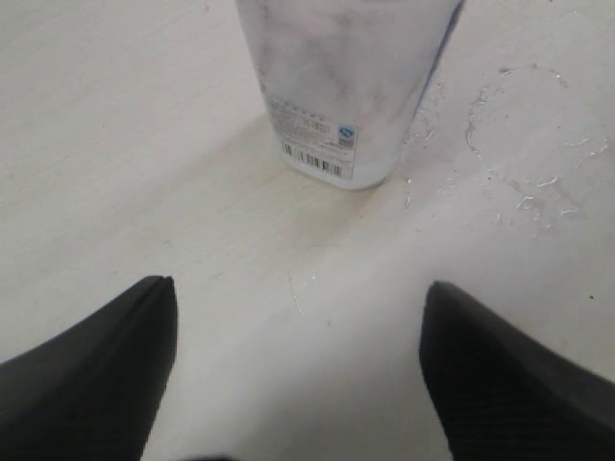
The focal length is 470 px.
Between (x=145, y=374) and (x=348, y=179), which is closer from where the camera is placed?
(x=145, y=374)

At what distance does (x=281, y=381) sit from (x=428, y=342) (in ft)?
0.352

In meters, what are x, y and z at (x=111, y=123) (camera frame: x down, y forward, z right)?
(-0.047, 0.259, -0.106)

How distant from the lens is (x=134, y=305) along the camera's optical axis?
102 mm

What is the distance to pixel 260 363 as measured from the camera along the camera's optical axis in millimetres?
209

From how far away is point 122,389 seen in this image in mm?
92

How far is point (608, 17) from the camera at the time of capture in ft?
0.858

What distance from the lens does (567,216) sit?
22.3 cm

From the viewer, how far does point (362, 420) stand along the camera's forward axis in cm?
19.9

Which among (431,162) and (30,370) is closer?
(30,370)

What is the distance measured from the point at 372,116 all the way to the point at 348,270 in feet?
0.252

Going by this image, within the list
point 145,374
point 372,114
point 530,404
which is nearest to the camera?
point 530,404

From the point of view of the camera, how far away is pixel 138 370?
0.328ft

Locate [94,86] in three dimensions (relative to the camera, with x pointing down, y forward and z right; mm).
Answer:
(-69, 268, -119)

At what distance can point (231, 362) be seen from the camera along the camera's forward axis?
0.690ft

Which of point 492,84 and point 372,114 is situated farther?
point 492,84

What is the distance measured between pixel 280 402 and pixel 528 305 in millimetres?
116

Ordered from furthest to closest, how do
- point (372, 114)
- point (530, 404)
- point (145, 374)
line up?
point (372, 114)
point (145, 374)
point (530, 404)

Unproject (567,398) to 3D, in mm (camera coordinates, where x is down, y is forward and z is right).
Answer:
(28, 71, 39)

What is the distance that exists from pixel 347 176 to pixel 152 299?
0.436 feet

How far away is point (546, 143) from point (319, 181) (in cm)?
11.4

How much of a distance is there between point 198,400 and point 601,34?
277 millimetres

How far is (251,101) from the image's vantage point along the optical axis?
258mm
